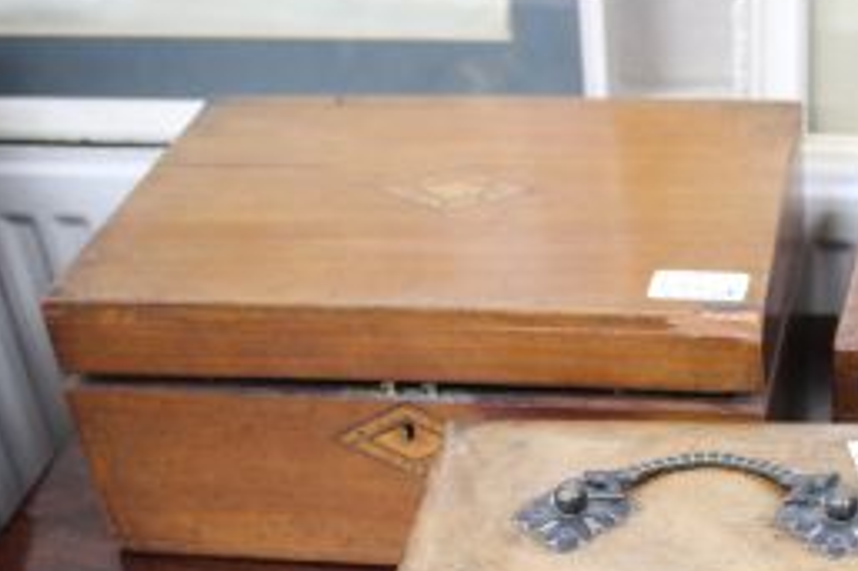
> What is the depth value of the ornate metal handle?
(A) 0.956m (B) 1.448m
(A)
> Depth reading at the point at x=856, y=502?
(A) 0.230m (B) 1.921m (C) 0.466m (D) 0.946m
(D)
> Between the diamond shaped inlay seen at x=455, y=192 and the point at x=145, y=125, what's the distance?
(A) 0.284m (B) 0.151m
(A)
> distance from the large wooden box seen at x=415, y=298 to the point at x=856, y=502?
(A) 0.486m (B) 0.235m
(B)
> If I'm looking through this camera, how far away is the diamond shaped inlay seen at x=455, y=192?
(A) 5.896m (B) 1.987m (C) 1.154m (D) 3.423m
(C)
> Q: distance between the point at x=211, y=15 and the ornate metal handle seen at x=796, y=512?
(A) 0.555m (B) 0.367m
(A)
